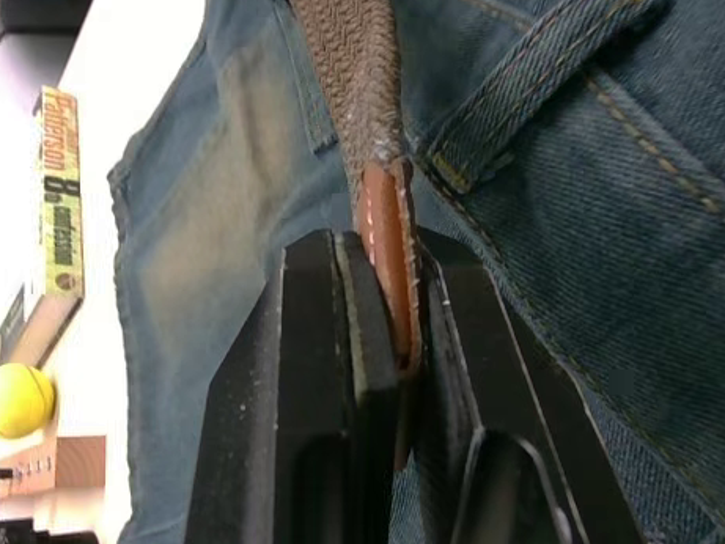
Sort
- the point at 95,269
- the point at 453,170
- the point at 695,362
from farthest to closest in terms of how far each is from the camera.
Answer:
the point at 95,269, the point at 453,170, the point at 695,362

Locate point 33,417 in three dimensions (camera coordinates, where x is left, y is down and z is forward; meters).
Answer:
(0.277, 0.122, 0.507)

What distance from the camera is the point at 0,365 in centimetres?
56.7

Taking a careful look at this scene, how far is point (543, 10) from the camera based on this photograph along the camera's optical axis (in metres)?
0.155

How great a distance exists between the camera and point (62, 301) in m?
0.502

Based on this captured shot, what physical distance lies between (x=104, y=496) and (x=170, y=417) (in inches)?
5.19

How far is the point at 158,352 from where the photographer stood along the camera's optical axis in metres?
0.349

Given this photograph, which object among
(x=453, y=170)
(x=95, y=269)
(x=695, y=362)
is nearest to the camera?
(x=695, y=362)

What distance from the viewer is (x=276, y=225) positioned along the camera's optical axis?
260mm

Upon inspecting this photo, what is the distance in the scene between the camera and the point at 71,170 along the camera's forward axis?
56.7 centimetres

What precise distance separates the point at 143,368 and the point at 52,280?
190 mm

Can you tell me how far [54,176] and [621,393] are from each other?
0.552 m

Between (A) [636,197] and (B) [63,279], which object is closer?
(A) [636,197]

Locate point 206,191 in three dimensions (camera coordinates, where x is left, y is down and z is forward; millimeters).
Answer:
(84, -43, 326)

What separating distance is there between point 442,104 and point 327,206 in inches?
2.68

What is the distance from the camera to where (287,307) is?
2.71 inches

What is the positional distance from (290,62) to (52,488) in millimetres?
317

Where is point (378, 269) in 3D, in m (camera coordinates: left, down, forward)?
(-0.002, 0.000, 0.076)

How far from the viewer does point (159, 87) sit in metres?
0.423

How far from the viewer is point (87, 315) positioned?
48.9cm

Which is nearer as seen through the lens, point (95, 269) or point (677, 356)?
point (677, 356)

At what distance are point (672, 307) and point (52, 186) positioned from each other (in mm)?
551
